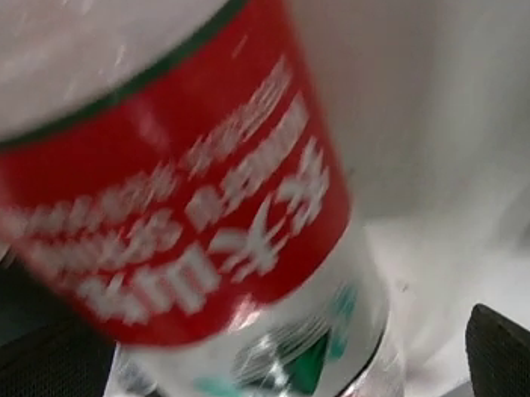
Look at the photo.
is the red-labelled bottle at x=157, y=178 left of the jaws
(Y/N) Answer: Y
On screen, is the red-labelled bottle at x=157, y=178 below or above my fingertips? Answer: above
